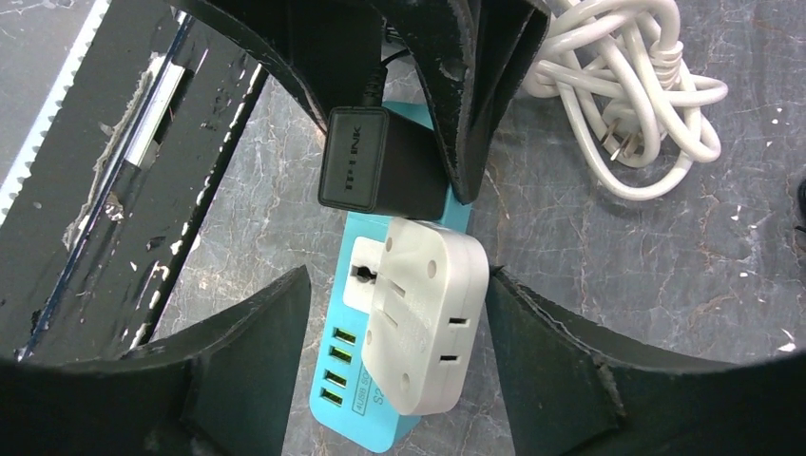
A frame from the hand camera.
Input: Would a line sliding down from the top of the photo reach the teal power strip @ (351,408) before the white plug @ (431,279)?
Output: No.
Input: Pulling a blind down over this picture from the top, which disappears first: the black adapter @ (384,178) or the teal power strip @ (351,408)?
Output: The black adapter.
